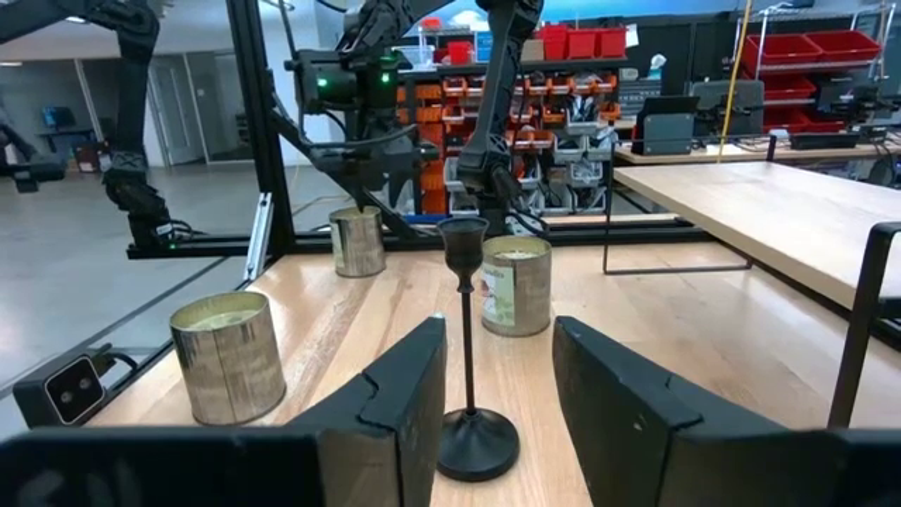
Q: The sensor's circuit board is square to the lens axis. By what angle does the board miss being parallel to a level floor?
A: Approx. 71 deg.
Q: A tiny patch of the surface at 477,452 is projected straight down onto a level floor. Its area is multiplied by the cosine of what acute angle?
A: Approx. 14 deg.
